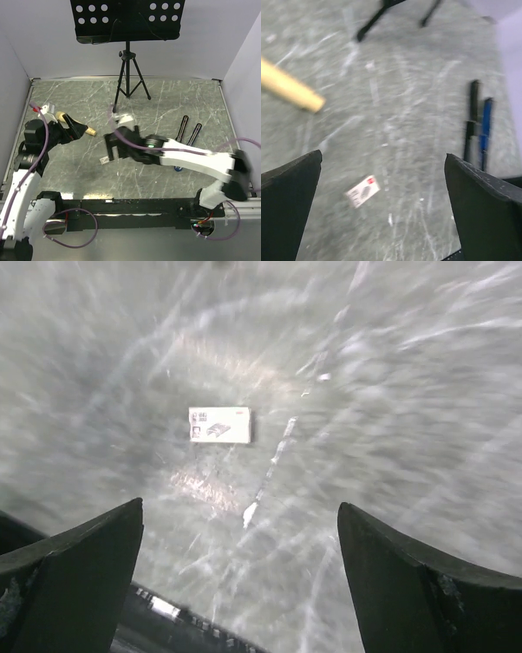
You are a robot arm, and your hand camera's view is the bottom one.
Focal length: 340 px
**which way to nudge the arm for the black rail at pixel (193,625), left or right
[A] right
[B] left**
[B] left

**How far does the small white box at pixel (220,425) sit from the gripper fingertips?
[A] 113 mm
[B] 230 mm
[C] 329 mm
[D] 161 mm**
[D] 161 mm

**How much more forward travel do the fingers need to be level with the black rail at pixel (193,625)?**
13 mm

